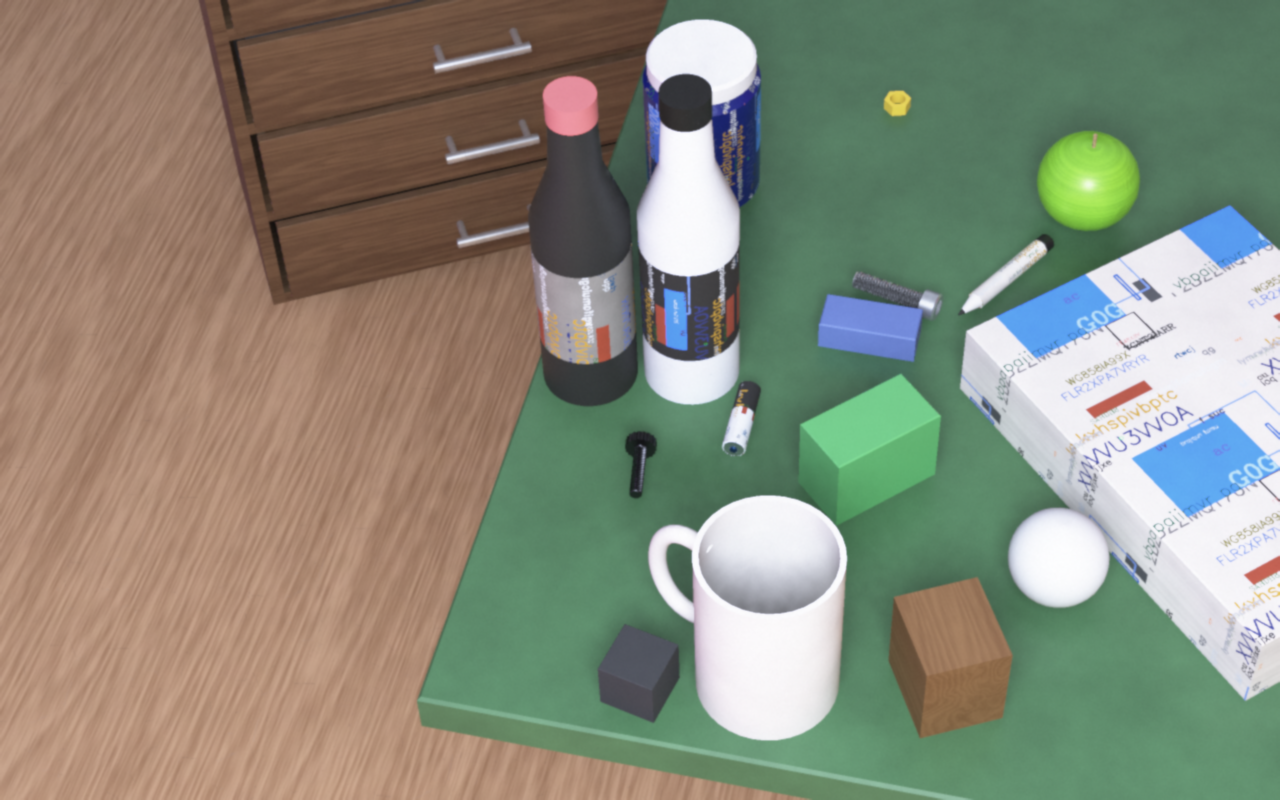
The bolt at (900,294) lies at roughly 1.45 m from the camera.
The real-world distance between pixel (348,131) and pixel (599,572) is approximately 1.15 m.
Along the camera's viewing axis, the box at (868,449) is 1.32 m out.
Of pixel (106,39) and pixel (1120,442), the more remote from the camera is pixel (106,39).
